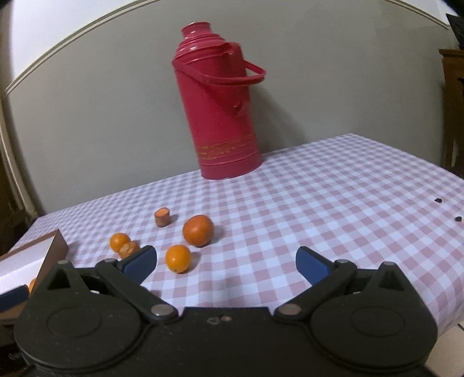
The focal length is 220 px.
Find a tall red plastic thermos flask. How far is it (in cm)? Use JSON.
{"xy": [213, 81], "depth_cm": 34.1}
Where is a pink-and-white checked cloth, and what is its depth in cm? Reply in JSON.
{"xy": [350, 197], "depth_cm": 28.9}
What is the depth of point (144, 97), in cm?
52.3
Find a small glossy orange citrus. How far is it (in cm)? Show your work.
Location: (177, 254)
Endpoints: (178, 244), (178, 273)
Apparent span = 273 - 244 = 29 px
Actual span: about 3.2 cm
Distance = focal length * actual span / apparent span = 220 * 3.2 / 29 = 24.3 cm
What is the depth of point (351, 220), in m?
0.242
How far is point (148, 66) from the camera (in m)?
0.489
